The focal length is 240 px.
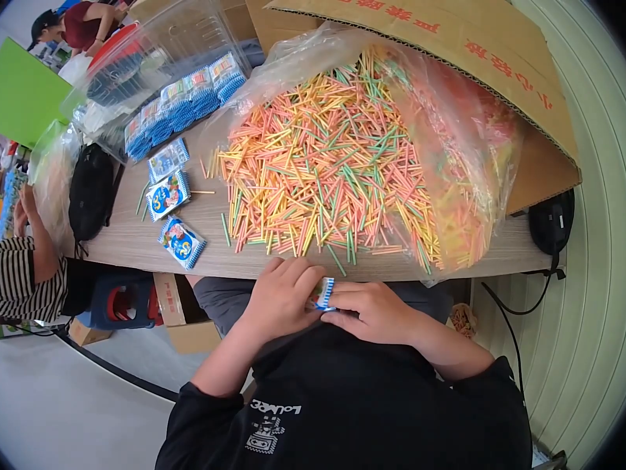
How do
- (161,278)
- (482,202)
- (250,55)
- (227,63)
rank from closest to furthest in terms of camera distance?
1. (482,202)
2. (227,63)
3. (250,55)
4. (161,278)

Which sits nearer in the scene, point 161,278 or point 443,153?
point 443,153

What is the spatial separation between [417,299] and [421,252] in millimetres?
95

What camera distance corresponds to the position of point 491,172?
0.31 m

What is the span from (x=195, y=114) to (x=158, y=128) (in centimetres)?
9.3

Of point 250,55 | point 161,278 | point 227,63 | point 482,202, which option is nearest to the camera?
point 482,202

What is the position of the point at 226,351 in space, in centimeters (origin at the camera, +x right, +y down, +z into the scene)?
(-12.6, 17.3, 31.3)

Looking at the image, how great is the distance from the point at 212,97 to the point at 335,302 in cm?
46.0

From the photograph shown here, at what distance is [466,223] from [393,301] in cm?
20.9

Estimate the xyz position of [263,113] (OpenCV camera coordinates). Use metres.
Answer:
(-0.093, -0.235, 0.419)

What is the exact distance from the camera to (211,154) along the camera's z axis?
44.6 centimetres

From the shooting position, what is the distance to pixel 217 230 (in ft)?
1.42

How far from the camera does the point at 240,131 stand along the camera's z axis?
430mm

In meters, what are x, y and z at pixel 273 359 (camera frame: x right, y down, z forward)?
(-0.073, 0.240, 0.414)

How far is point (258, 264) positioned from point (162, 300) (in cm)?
65.6

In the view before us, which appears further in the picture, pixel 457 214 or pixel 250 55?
pixel 250 55

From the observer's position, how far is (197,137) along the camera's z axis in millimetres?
452

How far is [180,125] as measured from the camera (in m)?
0.44

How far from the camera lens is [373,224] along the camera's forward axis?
39.5 centimetres

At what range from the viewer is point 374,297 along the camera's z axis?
11.31 inches

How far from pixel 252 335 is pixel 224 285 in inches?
8.21

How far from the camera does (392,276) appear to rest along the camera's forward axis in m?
0.40
